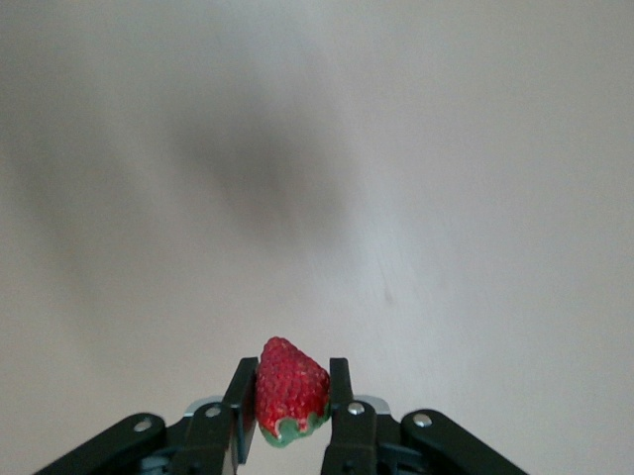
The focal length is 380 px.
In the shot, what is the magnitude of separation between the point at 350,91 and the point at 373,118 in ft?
0.093

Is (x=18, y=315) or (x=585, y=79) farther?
(x=18, y=315)

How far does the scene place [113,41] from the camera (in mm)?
302

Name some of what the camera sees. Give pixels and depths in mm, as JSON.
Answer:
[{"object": "red strawberry", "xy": [288, 388], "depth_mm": 131}]

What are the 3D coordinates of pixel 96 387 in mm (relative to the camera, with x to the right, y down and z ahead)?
(-199, 133, 339)

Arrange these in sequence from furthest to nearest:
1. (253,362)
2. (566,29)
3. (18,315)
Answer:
(18,315) > (566,29) > (253,362)

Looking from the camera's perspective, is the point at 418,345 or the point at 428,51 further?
the point at 418,345

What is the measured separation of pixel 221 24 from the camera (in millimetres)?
301

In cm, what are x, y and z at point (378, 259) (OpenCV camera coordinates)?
(5.0, 1.7, 32.2)

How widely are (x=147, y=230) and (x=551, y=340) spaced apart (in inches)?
14.15

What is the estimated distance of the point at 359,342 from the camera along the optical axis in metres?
0.332

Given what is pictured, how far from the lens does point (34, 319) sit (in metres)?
0.332

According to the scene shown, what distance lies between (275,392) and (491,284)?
0.252 metres

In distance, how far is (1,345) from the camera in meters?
0.335

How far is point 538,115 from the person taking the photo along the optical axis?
0.307 meters

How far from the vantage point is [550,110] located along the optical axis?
30.6cm

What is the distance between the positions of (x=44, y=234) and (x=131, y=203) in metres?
0.081

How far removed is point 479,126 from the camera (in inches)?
12.13
